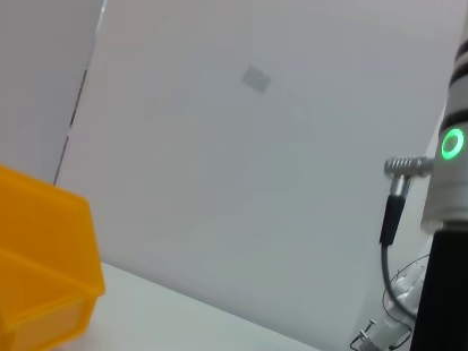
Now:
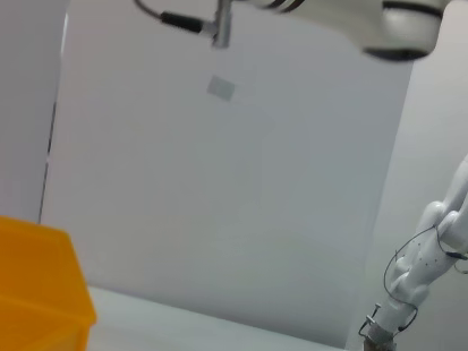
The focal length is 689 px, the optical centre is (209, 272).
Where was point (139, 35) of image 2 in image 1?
[181, 15]
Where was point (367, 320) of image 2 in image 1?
[360, 335]
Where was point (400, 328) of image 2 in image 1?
[391, 347]
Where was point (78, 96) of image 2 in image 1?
[111, 68]
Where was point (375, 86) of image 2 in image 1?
[410, 98]
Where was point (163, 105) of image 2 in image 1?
[195, 89]
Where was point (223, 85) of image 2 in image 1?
[258, 76]
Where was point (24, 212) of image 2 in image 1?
[40, 176]
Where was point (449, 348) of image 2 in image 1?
out of view
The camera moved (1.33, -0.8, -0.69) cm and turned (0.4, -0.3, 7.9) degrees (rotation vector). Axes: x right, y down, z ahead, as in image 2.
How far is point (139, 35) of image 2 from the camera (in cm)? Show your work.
Match in image 1: (181, 15)
Lens distortion: small
Corrected for the turn = (181, 15) rotated by (-0.4, 0.3, -7.9) degrees = (150, 27)
Disparity in x = 150 − 139 = 11 px
Pixels from centre = 150 − 209 = -59 px
Depth = (focal length × move right − pixels from centre × move ahead) ÷ disparity = (689 × 1.33 − (-59) × (-0.69)) ÷ 11 = (916.37 − 40.71) ÷ 11 = 875.66 ÷ 11 = 79.6 cm
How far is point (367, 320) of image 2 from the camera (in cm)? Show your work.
Match in image 1: (360, 335)
Lens distortion: small
Corrected for the turn = (360, 335) rotated by (-0.4, 0.3, -7.9) degrees = (371, 318)
Disparity in x = 371 − 367 = 4 px, too small to triangulate
Estimated depth ≈ 219.2 cm
